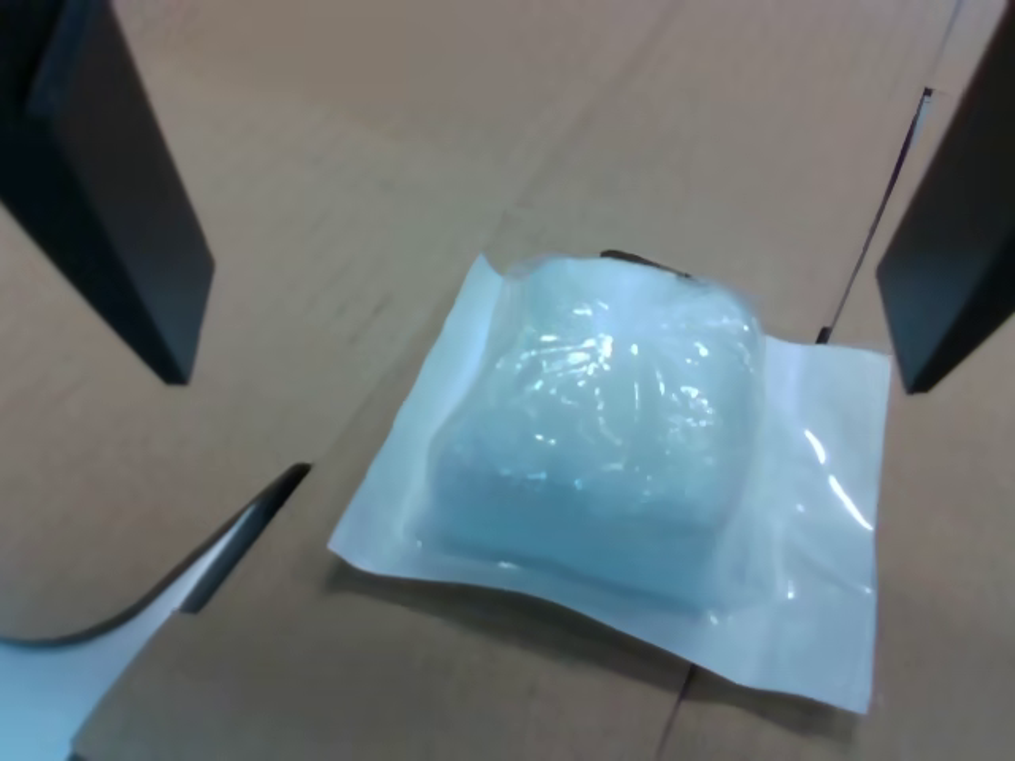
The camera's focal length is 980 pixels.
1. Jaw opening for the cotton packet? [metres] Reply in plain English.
The breadth of the cotton packet is about 0.061 meters.
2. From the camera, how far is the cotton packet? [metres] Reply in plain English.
The camera sees the cotton packet at a depth of 0.149 meters.
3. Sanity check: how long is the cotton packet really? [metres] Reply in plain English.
The span of the cotton packet along its longest direction is 0.086 meters.
